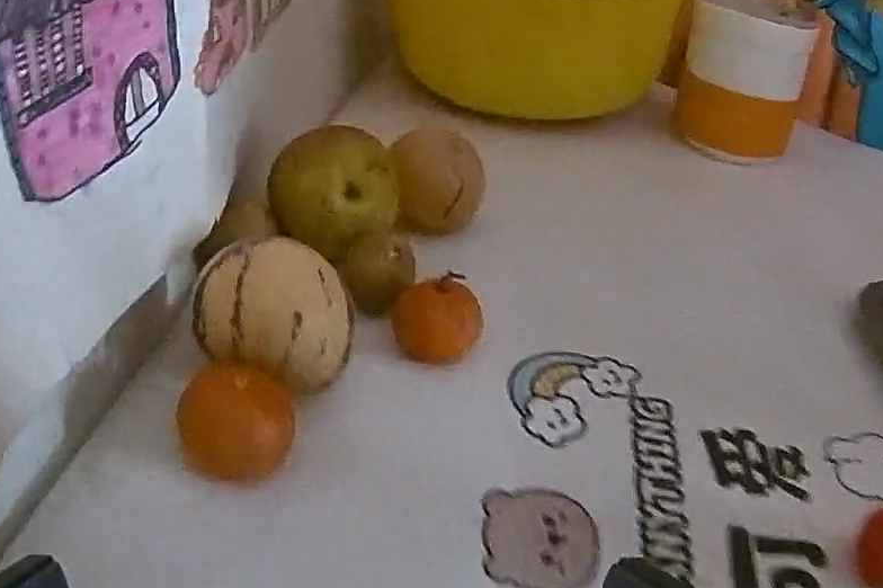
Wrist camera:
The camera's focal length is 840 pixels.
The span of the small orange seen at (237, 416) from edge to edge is 0.03 m.
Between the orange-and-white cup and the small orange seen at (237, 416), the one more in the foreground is the small orange.
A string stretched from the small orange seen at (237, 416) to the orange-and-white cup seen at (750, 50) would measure 0.39 m.
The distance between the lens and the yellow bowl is 0.42 m.
